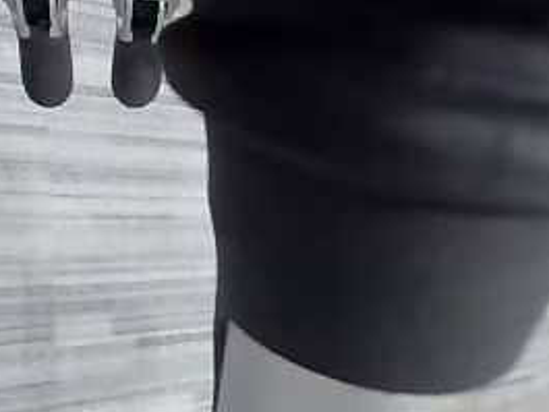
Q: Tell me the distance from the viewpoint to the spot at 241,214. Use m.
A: Approx. 0.07 meters
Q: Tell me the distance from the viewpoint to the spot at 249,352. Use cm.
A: Approx. 8 centimeters
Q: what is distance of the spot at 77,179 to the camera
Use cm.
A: Approx. 64 centimeters
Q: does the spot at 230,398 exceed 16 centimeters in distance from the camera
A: Nope
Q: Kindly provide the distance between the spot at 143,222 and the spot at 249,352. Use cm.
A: Approx. 63 centimeters
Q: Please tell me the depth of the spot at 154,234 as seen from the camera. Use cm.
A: Approx. 71 centimeters
